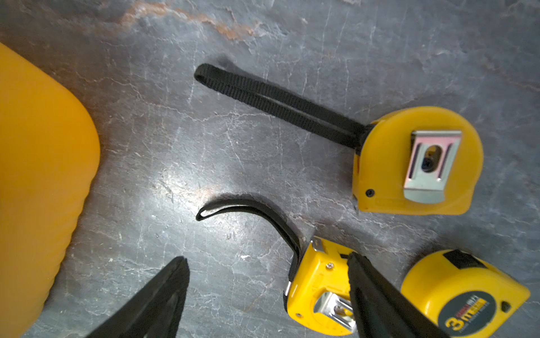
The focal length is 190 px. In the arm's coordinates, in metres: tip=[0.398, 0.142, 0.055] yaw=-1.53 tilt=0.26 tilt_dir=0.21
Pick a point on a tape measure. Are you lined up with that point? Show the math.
Tape measure: pixel (419, 154)
Going straight down, the gripper lands at: (270, 223)
Error right in the image ≈ 0.074 m
Error up in the image ≈ 0.056 m
Image right, in the arm's axes = (cos(yaw), sin(yaw)) = (cos(-1.53), sin(-1.53)) = (0.041, -0.999)
Image up, in the arm's axes = (-sin(yaw), cos(yaw)) = (0.999, 0.041)
Move = error right * image right + error up * image up = 0.074 * (0.041, -0.999) + 0.056 * (0.999, 0.041) = (0.059, -0.072) m
New position = tip + move = (0.398, 0.142) + (0.059, -0.072) = (0.457, 0.070) m
Length of the move = sqrt(0.059^2 + (-0.072)^2) = 0.093 m
Lined up (within 0.02 m)? 0.093 >= 0.02, so no
